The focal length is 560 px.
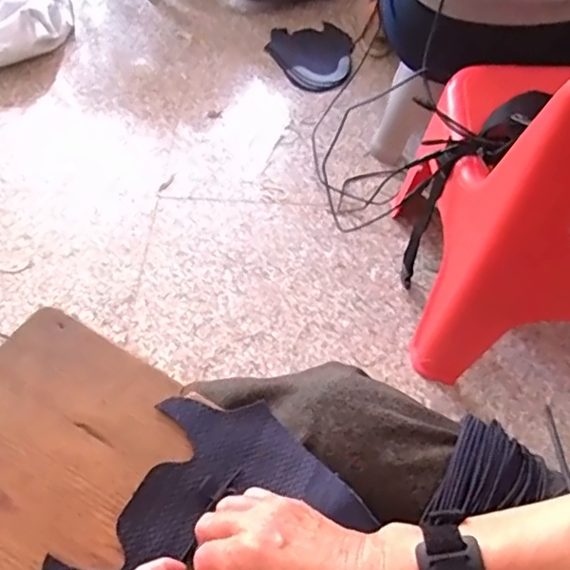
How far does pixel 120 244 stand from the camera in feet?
3.53

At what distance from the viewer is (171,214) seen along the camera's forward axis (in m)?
1.12

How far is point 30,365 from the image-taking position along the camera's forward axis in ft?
1.57

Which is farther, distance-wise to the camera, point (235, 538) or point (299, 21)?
point (299, 21)

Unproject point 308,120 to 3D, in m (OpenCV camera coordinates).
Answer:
(0.054, -0.382, 1.296)

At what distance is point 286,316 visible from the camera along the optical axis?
99.7 centimetres

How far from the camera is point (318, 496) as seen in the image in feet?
1.36

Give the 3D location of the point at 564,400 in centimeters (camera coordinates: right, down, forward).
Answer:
(46.2, 19.1, 92.5)

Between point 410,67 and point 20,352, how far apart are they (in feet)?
2.80

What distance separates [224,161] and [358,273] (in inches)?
15.52

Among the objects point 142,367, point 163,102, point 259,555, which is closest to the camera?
point 259,555

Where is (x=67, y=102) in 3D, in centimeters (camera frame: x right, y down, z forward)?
(-50.6, -42.6, 130.5)

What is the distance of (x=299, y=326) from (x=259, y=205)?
0.29 m

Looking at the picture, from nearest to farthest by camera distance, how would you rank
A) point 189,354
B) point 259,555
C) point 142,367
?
point 259,555 < point 142,367 < point 189,354

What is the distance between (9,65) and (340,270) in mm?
989

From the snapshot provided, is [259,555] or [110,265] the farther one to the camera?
[110,265]

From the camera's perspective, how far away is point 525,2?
872 millimetres

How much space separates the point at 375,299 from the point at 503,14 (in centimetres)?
51.1

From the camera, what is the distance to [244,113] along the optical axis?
4.267 feet

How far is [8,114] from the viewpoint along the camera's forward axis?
1267 mm

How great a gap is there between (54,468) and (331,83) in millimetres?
1162

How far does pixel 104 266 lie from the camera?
104.7 cm

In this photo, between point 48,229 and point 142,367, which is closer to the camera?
point 142,367
